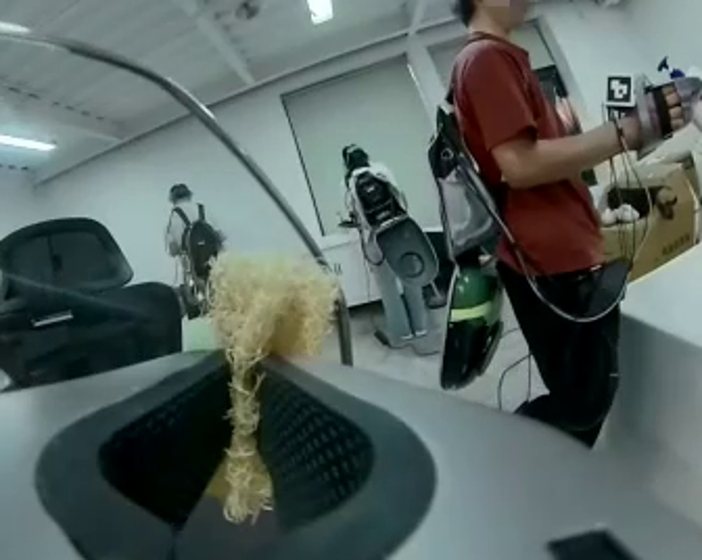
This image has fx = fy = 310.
The z-distance from the camera to point (122, 237) is 3.33 meters.
In this image, the depth of point (377, 82) is roughly 3.21 meters.
As the crow flies, point (241, 220) to point (172, 5) is 2.32 meters.
